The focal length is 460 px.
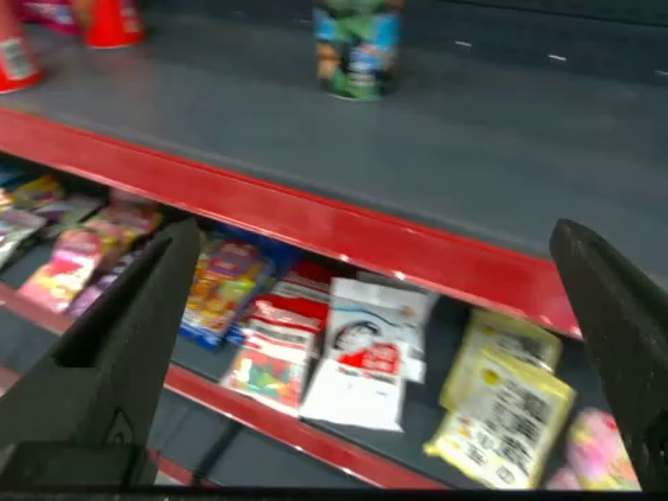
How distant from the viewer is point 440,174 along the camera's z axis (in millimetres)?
340

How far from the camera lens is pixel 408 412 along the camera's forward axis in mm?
645

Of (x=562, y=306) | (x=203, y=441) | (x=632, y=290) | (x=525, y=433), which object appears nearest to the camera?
(x=632, y=290)

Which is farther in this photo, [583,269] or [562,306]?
[562,306]

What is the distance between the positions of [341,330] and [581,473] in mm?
348

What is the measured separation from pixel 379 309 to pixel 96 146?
0.457m

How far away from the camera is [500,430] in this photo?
60.5cm

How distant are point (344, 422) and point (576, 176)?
17.58 inches

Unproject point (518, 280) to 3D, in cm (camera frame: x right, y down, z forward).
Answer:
(11.5, 1.9, 28.3)

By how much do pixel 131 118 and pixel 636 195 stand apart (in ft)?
1.352

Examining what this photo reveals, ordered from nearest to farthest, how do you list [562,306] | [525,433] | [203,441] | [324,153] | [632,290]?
[632,290]
[562,306]
[324,153]
[525,433]
[203,441]

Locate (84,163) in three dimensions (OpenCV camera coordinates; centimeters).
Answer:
(-22.2, -7.7, 40.7)

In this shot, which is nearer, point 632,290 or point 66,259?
point 632,290

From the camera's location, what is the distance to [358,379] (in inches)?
25.53

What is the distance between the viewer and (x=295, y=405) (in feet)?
2.111

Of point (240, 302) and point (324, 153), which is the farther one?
point (240, 302)

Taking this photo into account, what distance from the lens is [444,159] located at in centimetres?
35.6

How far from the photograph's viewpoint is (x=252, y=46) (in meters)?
0.554

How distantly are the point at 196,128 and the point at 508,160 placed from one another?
259mm

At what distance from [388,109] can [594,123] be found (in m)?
0.183

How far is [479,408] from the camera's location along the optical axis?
2.052 feet

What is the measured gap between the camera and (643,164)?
35.2cm

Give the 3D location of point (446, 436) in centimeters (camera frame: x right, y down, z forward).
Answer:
(14.9, 24.8, 60.4)
